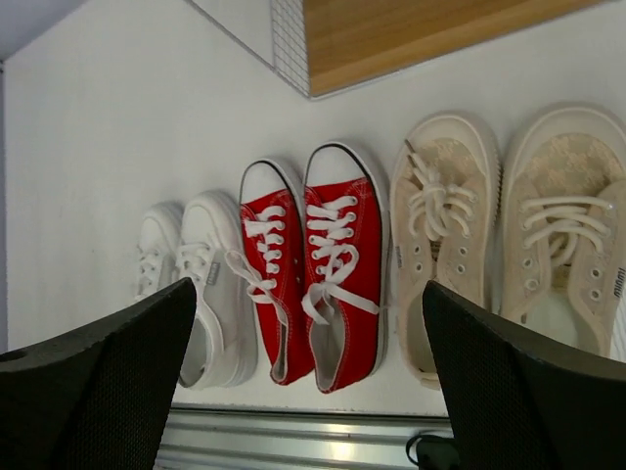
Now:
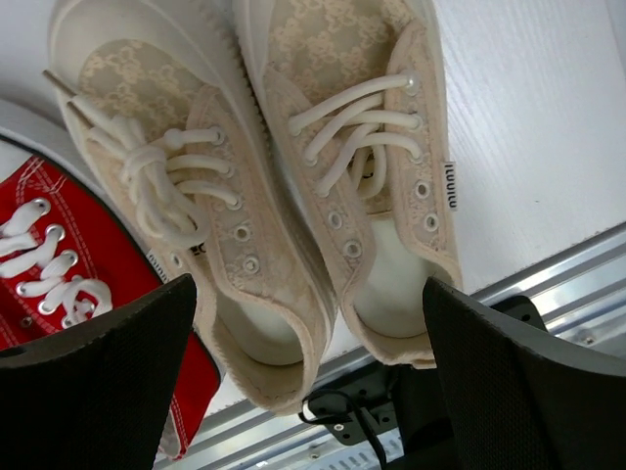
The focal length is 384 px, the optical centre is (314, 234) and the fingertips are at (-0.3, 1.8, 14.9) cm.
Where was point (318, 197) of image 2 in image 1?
[521, 248]
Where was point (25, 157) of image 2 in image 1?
[362, 175]
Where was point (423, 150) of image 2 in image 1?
[605, 251]
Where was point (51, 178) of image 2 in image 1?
[366, 190]
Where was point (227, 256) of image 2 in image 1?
[451, 256]
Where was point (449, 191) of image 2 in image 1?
[616, 285]
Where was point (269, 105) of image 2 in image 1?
[511, 193]
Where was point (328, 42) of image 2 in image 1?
[562, 176]
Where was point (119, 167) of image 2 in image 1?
[412, 193]
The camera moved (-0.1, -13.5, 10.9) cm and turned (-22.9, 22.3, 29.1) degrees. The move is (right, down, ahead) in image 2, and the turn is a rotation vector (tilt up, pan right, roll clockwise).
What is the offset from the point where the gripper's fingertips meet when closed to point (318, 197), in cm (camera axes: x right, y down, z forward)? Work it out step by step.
Same point in image 1: (521, 248)
Lens distortion: small
With the camera's turn undone = (521, 248) rotated by (22.9, -22.3, -29.1) degrees = (313, 33)
Parallax in y = 33 - 197 = -164 px
Pixels from centre = 33 - 234 = -201 px
Depth = (focal length · move down - pixels from centre · move ahead) / parallax = (384 · (-13.5) - (-201) · 10.9) / (-164) = (-5184 - (-2190.9)) / (-164) = -2993.1 / (-164) = 18.3 cm
Right of the camera = (x - centre x) · depth / focal length = (318 - 314) · 18.3 / 384 = 0.2 cm
Down from the camera = (y - centre y) · depth / focal length = (197 - 234) · 18.3 / 384 = -1.8 cm
Offset = (right, down, depth) - fingertips = (0.2, -1.8, 18.3) - (-0.3, 1.8, 14.9) = (0.5, -3.6, 3.4) cm
Is that point where the fingertips would close? no
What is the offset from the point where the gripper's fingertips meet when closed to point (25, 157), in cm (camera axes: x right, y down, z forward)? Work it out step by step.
Same point in image 1: (362, 175)
Lens distortion: small
With the camera's turn undone = (362, 175) rotated by (22.9, -22.3, -29.1) degrees = (121, 18)
Parallax in y = 18 - 157 = -139 px
Pixels from centre = 18 - 234 = -216 px
Depth = (focal length · move down - pixels from centre · move ahead) / parallax = (384 · (-13.5) - (-216) · 10.9) / (-139) = (-5184 - (-2354.4)) / (-139) = -2829.6 / (-139) = 20.4 cm
Right of the camera ≈ -15.5 cm
Down from the camera ≈ -4.2 cm
Offset = (right, down, depth) - fingertips = (-15.5, -4.2, 20.4) - (-0.3, 1.8, 14.9) = (-15.2, -6.0, 5.5) cm
Is that point where the fingertips would close? no
